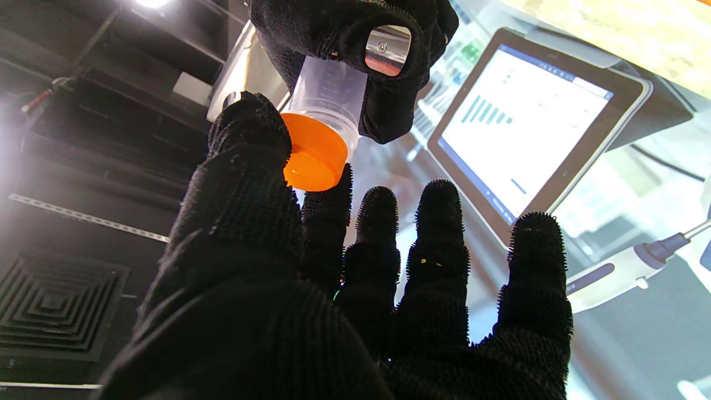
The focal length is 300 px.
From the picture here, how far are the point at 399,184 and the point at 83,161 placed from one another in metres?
3.16

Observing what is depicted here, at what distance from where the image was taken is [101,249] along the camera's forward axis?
224.1 cm

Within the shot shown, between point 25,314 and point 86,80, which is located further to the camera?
point 86,80

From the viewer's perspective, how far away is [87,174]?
2645 millimetres

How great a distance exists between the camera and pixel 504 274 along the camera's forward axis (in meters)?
0.61

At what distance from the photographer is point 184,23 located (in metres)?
4.02

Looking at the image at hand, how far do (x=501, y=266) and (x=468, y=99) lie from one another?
1.498ft

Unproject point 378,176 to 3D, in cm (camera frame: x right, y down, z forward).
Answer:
(8.4, -7.1, 96.6)

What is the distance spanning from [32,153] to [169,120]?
1.30 meters

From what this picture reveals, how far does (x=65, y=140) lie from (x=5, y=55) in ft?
3.06

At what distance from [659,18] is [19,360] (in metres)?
2.47

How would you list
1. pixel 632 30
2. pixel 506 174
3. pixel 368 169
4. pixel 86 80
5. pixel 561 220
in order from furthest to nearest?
pixel 86 80
pixel 368 169
pixel 506 174
pixel 561 220
pixel 632 30

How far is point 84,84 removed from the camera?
297.9cm

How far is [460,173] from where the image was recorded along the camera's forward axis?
76.2 centimetres

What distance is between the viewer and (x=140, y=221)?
2.65 metres

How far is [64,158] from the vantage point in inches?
102.40

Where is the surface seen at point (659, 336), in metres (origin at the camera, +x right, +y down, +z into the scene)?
(0.443, 0.199, 0.430)

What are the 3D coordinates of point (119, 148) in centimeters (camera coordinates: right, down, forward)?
(-239.5, -52.3, 309.3)

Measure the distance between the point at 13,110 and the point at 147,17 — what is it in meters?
2.12

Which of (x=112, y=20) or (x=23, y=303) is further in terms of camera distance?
(x=112, y=20)

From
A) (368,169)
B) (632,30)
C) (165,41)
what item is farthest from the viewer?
(165,41)

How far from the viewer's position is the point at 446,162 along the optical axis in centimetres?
80.2

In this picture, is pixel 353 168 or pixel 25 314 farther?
pixel 25 314
